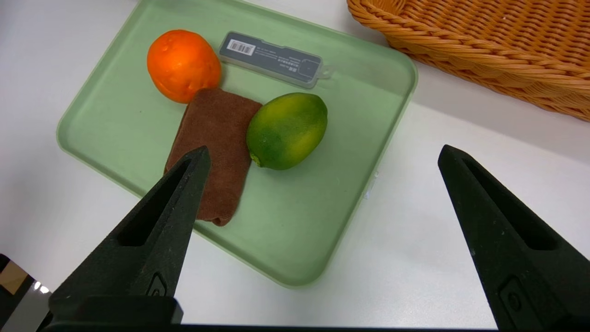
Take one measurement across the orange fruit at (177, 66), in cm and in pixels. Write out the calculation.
True size ≈ 6.9 cm
Endpoints: (153, 81), (211, 48)
Size in the image = √((211 − 153)² + (81 − 48)²) = 67 px
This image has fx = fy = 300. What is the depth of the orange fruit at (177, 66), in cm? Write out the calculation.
Depth = focal length × true size ÷ size in the image = 300 × 6.9 ÷ 67 = 30.9 cm
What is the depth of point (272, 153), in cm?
27.4
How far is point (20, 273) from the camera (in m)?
0.454
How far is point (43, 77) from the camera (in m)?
0.422
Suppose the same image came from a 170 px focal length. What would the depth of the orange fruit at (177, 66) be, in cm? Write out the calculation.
Depth = focal length × true size ÷ size in the image = 170 × 6.9 ÷ 67 = 17.5 cm
